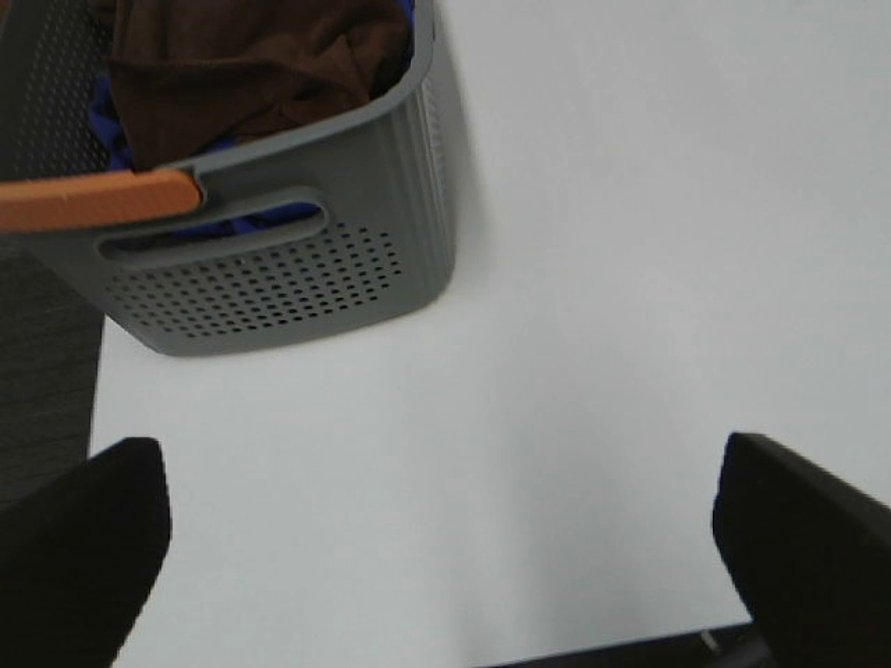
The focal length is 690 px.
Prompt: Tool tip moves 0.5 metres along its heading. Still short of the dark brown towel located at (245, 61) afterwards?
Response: No

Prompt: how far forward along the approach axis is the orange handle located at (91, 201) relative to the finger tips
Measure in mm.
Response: 211 millimetres

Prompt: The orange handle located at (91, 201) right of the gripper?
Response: No

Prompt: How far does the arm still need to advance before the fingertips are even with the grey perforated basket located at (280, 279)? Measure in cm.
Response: 27.9 centimetres

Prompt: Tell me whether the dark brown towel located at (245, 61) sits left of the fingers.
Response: Yes

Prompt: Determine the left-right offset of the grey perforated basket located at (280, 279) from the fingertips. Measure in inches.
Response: Left by 3.6 inches

